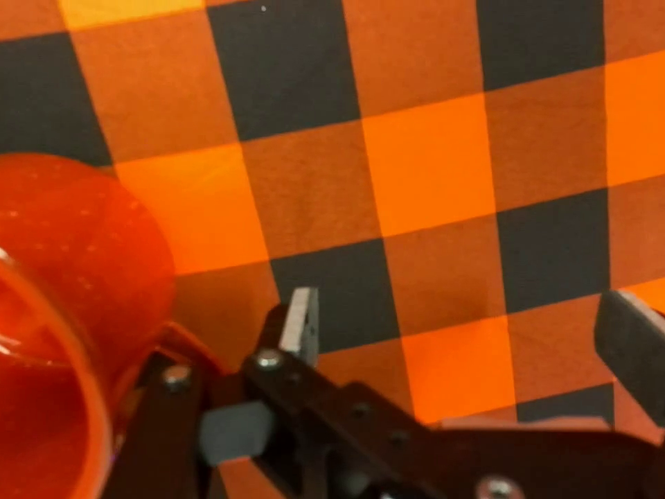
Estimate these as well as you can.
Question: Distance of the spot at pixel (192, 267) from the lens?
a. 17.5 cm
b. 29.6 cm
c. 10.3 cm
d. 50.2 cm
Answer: a

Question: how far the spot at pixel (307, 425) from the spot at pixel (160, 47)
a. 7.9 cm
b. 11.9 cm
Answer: b

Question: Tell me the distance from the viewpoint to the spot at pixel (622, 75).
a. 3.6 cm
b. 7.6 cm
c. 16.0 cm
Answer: c

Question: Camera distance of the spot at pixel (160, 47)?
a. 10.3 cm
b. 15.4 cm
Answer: b

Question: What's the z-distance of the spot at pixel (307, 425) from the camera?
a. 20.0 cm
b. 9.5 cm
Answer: b

